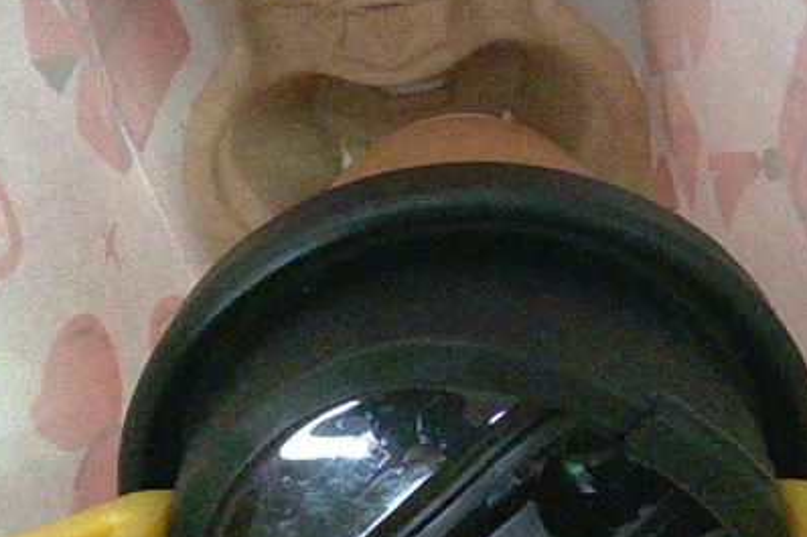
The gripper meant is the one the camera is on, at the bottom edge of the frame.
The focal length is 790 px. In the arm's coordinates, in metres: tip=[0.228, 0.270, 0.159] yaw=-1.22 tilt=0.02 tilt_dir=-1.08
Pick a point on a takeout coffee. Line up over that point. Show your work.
Takeout coffee: at (475, 456)
Where the gripper would land: (473, 533)
Gap right in the image ≈ 0.000 m
Gap up in the image ≈ 0.021 m
Image right, in the arm's axes = (cos(yaw), sin(yaw)) = (cos(-1.22), sin(-1.22)) = (0.344, -0.939)
Image up, in the arm's axes = (-sin(yaw), cos(yaw)) = (0.939, 0.344)
Move = gap right × image right + gap up × image up = 0.000 × (0.344, -0.939) + 0.021 × (0.939, 0.344) = (0.020, 0.007) m
New position = tip + move = (0.228, 0.270) + (0.020, 0.007) = (0.248, 0.277) m
Distance to move = √(0.020² + 0.007²) = 0.021 m
Lined up to begin with (within 0.02 m)? 0.021 ≥ 0.02, so no
